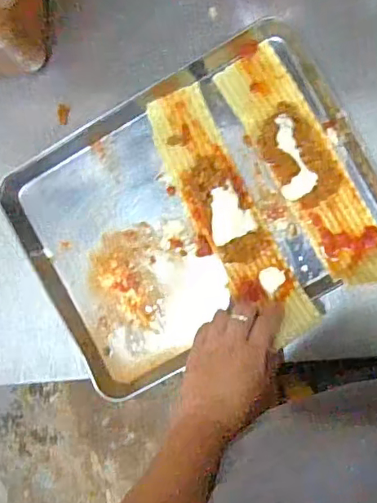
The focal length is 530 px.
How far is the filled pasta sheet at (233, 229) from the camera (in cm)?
60.9
